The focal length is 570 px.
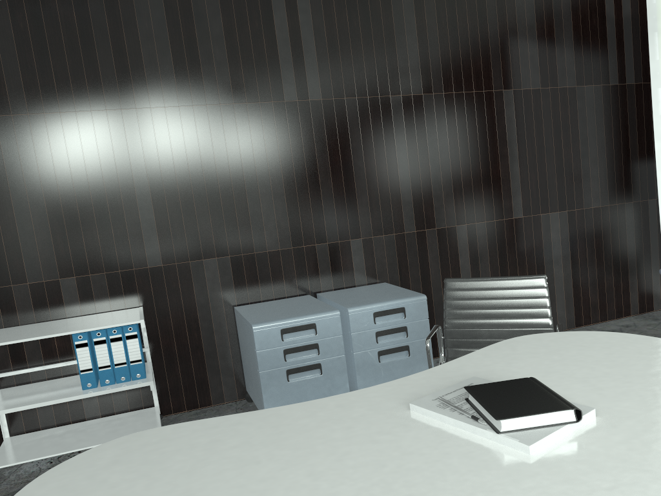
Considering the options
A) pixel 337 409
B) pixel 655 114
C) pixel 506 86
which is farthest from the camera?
pixel 506 86

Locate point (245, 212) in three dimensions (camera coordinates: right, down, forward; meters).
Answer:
(-0.50, -0.21, 3.38)

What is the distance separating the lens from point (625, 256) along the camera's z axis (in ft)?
14.3

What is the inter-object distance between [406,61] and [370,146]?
2.01 feet

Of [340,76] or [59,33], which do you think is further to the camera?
[340,76]

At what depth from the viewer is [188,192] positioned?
3.27 m

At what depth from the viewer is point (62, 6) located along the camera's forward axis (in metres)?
3.02

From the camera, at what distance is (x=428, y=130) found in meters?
3.74

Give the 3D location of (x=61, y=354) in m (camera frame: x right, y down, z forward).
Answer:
(-1.47, 0.58, 3.13)

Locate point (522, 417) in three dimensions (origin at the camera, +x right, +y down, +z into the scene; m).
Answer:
(0.35, 0.31, 1.05)

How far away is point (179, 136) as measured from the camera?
324 centimetres

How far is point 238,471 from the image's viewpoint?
1049 mm

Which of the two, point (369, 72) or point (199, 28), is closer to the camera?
point (199, 28)

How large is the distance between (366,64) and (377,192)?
2.63 ft

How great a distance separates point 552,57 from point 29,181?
345cm

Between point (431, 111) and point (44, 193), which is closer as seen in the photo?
point (44, 193)

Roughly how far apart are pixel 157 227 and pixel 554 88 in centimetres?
286

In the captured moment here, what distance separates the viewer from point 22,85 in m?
2.97

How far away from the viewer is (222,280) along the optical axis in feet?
11.1

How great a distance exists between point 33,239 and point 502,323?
7.94ft

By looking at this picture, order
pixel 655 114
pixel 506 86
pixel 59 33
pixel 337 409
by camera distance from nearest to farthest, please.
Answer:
pixel 337 409 → pixel 59 33 → pixel 655 114 → pixel 506 86

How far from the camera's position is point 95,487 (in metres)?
1.04

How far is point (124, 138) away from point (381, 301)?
65.7 inches
